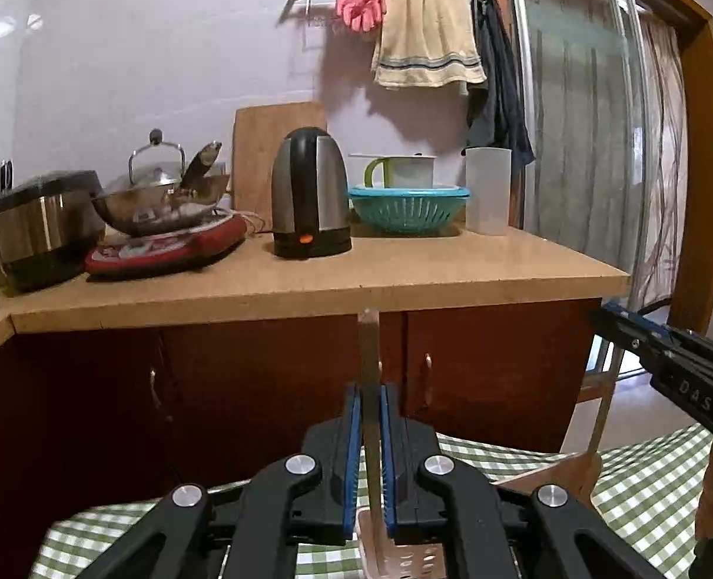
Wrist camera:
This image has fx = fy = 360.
### Which has the larger distance to the camera, point 430,183 or point 431,388?
point 430,183

### Which has the larger distance to the camera, point 507,32 or point 619,275?
point 507,32

### Which has the larger distance to the camera, point 653,464 or point 102,386?
point 102,386

### Can you tell how far point 466,409 is from the camera, in centimetres? Digits only.
58.0

### How far is point 430,183 from point 507,32, in centimetres? Digits only.
58.3

### I want to know how far point 431,388 is from point 466,409. I need it in centimetres. Digits only.
8.7

